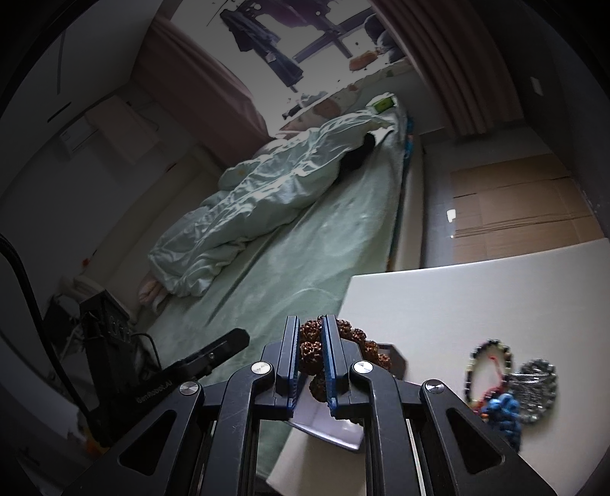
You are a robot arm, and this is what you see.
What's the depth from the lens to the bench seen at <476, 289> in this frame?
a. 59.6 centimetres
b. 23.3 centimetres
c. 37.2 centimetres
b
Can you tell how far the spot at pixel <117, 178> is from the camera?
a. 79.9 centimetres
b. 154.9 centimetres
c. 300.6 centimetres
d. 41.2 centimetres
b
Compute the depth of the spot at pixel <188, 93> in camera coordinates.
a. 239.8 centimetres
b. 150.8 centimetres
b
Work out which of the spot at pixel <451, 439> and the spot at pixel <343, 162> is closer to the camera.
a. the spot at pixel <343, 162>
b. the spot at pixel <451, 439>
b
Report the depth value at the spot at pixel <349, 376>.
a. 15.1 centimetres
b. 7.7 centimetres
b
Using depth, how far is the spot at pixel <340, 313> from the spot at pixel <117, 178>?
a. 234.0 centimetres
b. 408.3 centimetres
a
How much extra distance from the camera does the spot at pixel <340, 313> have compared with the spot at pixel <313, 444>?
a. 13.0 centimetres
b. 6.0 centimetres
a
